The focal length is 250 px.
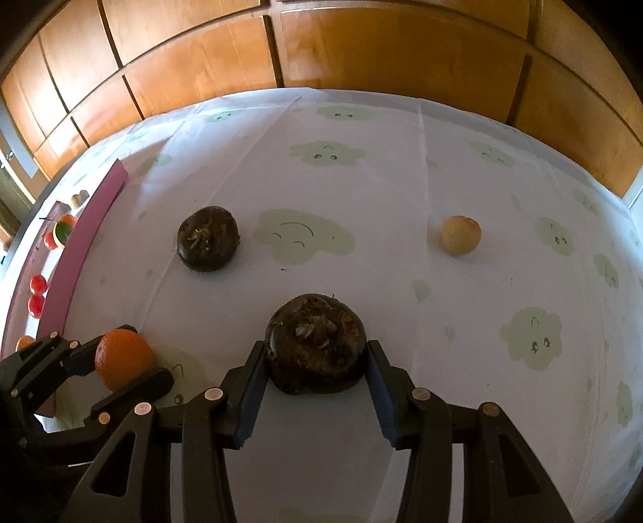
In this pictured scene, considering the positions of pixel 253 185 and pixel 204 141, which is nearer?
pixel 253 185

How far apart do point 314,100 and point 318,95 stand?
0.98 inches

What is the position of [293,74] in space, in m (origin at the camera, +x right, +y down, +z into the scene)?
(-0.038, -0.333, 0.295)

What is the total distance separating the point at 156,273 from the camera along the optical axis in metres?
0.15

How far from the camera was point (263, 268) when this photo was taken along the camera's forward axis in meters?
0.15

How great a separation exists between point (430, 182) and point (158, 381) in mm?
237

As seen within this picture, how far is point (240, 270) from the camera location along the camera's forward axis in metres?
0.15

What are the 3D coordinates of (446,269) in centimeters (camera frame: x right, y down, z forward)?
(8.2, -0.7, 14.1)

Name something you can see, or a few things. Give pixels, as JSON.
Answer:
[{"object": "dark brown water chestnut", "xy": [316, 342]}]

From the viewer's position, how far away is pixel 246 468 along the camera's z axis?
3.69 inches

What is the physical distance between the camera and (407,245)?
0.15 m

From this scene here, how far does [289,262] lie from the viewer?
0.15m

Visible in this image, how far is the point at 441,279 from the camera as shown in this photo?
0.14m

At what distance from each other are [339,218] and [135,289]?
0.522 feet

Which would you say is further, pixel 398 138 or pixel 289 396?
pixel 398 138

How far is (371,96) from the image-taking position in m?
0.27

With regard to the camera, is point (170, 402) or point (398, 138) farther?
point (398, 138)

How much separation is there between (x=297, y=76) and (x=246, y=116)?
137 millimetres
